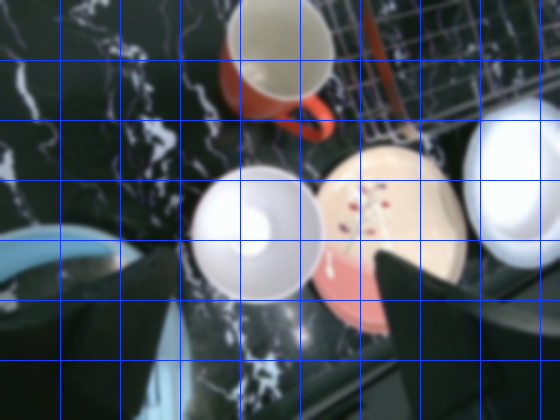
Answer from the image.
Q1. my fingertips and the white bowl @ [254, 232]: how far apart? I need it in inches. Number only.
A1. 7.3

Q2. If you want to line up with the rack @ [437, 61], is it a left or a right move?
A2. right

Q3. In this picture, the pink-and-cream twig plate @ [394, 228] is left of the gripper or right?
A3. right

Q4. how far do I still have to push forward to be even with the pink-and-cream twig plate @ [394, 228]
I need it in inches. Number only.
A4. 6.3

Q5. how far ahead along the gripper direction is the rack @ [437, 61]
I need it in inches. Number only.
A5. 13.2

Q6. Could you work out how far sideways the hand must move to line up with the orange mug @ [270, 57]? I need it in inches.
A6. left: 0.4

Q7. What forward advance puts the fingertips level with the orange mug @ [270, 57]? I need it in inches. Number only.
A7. 9.3

